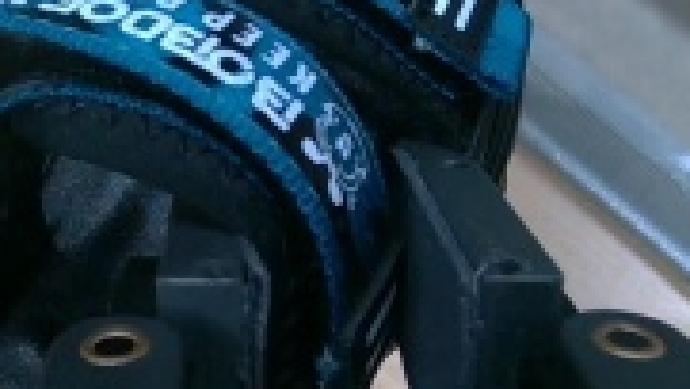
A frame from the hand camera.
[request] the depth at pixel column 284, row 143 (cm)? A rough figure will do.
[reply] Its depth is about 9 centimetres.
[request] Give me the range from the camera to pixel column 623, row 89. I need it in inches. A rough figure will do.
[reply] Maybe 13 inches.
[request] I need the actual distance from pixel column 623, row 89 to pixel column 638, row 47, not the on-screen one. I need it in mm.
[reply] About 19 millimetres.
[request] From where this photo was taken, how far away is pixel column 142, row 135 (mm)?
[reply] 85 millimetres, roughly.
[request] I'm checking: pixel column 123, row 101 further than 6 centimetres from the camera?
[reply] yes
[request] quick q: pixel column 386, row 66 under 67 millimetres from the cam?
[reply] no
